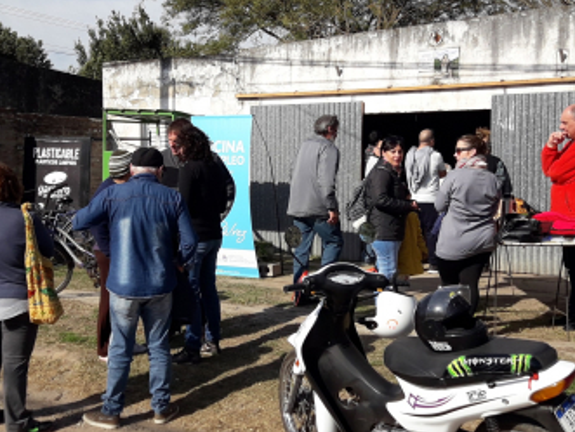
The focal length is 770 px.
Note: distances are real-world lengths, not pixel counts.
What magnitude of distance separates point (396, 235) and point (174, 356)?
2.37 meters

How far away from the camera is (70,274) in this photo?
9.32 metres

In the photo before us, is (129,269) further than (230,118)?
No

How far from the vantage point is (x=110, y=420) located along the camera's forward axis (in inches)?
198

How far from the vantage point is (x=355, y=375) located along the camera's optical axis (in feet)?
13.8

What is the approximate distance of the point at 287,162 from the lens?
12.7 m

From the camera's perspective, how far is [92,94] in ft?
71.2

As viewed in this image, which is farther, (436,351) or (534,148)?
(534,148)

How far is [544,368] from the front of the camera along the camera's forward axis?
3.53 meters

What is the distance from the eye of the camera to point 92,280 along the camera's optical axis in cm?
942

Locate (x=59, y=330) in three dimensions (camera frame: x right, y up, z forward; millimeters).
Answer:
(-2211, -1111, 7429)

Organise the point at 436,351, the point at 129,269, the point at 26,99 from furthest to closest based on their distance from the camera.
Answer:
the point at 26,99, the point at 129,269, the point at 436,351

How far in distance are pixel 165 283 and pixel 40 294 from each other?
78cm

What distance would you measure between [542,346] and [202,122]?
7552mm

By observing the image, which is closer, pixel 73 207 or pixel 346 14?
pixel 73 207

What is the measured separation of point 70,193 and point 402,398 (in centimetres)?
867

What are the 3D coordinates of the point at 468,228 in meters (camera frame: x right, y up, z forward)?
(1.46, -0.10, 6.26)

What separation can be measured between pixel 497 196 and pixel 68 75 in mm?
16917

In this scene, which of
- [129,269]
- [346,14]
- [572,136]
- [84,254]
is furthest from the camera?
[346,14]

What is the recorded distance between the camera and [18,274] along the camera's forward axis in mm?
4738

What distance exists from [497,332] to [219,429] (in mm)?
3200

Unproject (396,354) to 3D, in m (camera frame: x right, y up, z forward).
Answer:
(0.56, -0.71, 3.96)

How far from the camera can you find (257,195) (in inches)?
517
